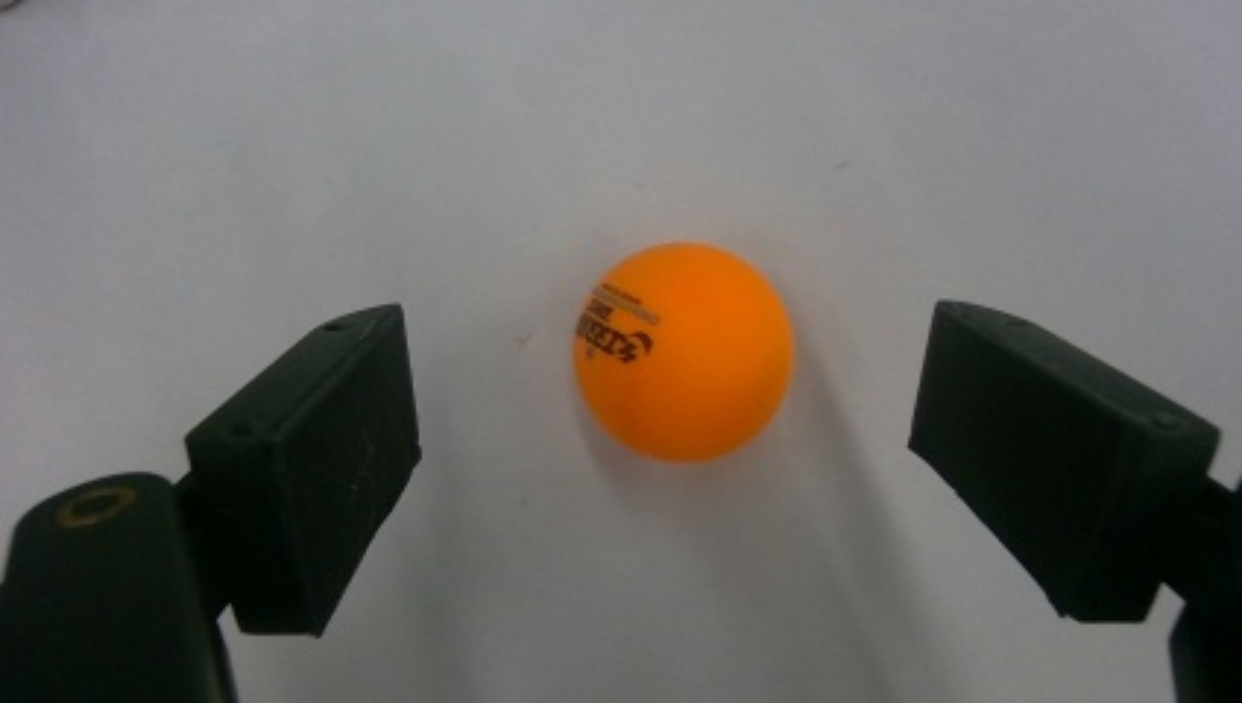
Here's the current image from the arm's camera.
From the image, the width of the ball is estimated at 37 mm.
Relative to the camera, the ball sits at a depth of 101 mm.
